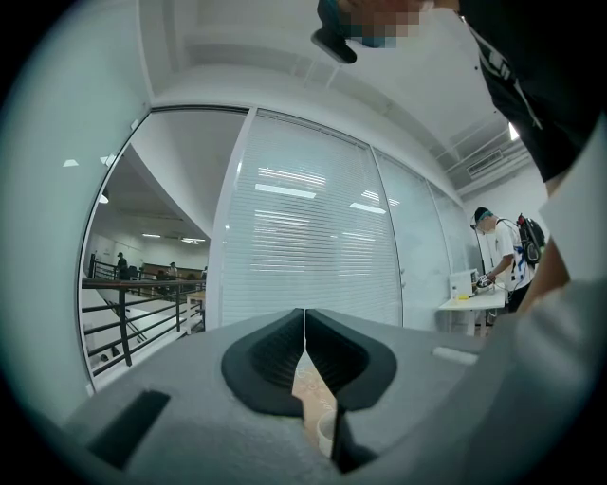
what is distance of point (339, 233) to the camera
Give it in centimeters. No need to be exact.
Around 79 centimeters.
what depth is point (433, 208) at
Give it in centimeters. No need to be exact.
Around 140 centimeters.
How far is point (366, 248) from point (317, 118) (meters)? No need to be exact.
Around 1.15 meters.
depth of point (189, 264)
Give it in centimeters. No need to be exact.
Around 327 centimeters.
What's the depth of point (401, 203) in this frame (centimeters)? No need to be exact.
Around 111 centimeters.
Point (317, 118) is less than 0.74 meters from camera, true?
No.
